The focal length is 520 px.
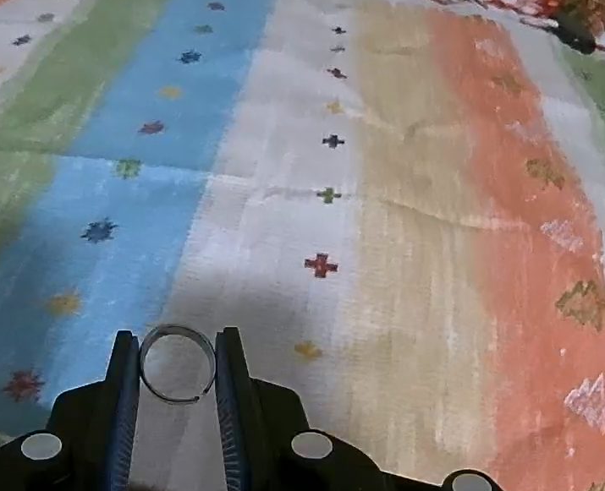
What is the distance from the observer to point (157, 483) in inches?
8.65

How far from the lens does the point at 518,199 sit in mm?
385

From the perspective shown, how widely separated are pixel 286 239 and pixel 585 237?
0.24m

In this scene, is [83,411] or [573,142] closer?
[83,411]

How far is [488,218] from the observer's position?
1.194ft

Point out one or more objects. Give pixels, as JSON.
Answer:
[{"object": "plain silver ring", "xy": [177, 366]}]

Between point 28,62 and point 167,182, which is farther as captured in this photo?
point 28,62

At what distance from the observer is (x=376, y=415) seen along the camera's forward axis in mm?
258

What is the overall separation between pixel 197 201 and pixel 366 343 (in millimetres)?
145

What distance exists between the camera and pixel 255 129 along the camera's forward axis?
0.40m

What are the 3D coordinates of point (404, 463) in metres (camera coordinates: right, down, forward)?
(0.055, 0.108, 0.243)

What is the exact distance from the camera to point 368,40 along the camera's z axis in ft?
1.75

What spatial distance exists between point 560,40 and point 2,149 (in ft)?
2.28

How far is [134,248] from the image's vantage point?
1.013 ft

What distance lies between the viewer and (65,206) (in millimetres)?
323

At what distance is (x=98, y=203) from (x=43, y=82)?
179mm

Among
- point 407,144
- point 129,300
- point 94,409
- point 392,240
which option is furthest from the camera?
point 407,144

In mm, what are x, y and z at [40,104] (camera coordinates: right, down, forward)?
(-222, -123, 395)
